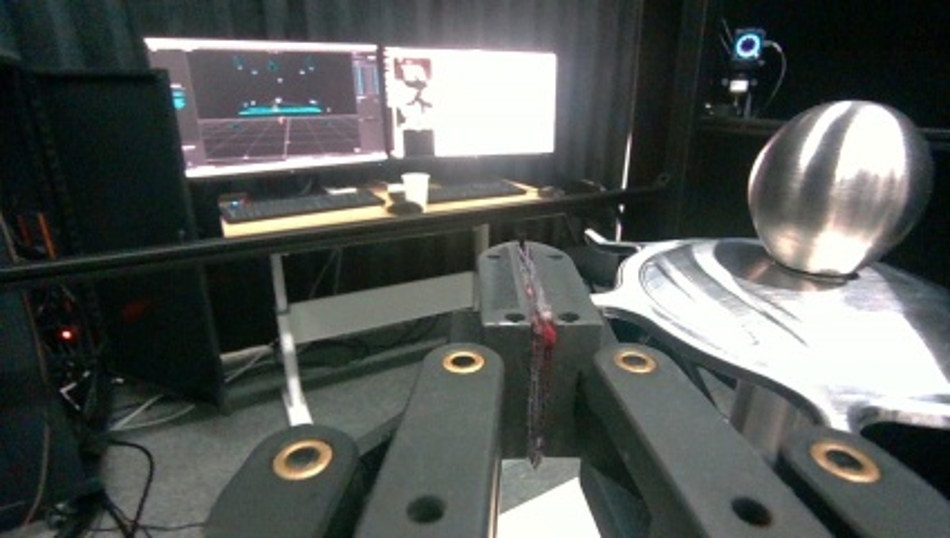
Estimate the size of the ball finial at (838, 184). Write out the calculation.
True size ≈ 3.4 cm
Endpoints: (791, 121), (888, 250)
Size in the image = sqrt((888 - 791)^2 + (250 - 121)^2) = 161 px
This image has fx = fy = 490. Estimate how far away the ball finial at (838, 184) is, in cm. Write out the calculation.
Depth = focal length * true size / size in the image = 490 * 3.4 / 161 = 10.3 cm
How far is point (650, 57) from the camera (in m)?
1.400
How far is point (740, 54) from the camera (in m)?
1.293
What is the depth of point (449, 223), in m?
1.186
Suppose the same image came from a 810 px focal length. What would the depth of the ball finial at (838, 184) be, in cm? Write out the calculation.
Depth = focal length * true size / size in the image = 810 * 3.4 / 161 = 17.1 cm
